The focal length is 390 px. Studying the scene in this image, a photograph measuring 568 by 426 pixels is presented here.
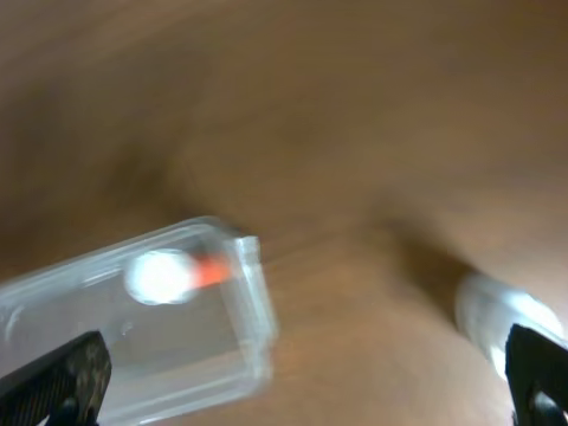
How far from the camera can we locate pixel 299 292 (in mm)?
368

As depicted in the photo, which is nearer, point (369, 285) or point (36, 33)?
point (369, 285)

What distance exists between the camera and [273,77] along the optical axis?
379 mm

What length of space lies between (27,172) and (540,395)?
19.31 inches

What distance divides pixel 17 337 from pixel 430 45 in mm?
522

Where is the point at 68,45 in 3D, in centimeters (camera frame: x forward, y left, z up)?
(42.2, 23.7, 18.4)

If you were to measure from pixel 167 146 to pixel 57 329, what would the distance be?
0.751ft

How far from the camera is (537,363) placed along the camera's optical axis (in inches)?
3.09

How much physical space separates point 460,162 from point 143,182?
1.022 feet

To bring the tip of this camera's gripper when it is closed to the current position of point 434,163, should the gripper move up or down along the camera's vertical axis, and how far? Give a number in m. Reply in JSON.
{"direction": "up", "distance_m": 0.080}

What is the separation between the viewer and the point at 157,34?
40.3 cm

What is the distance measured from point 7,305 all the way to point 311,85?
403mm

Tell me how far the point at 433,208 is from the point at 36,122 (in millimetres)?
429

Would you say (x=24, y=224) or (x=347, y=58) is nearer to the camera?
(x=347, y=58)

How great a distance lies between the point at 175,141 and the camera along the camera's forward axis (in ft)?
1.298

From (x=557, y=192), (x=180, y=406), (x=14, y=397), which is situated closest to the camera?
(x=14, y=397)

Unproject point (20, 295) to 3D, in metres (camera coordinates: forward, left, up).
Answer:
(0.422, 0.287, -0.090)

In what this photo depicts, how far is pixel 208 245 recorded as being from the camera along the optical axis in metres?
0.385

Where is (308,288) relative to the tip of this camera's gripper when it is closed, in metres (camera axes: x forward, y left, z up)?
(0.272, -0.022, -0.037)

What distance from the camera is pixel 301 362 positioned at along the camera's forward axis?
1.201 ft

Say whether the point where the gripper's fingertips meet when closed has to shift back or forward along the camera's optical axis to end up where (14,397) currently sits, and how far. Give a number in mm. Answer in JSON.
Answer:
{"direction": "back", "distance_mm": 30}

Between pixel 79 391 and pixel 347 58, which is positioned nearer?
pixel 79 391

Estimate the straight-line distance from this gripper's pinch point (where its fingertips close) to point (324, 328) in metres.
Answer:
0.281

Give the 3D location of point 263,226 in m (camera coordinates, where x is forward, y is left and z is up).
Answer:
(0.376, 0.020, -0.013)

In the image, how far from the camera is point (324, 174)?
367 millimetres

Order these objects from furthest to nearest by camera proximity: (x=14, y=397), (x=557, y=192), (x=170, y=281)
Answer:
(x=557, y=192), (x=170, y=281), (x=14, y=397)

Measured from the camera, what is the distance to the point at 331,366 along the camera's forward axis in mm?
361
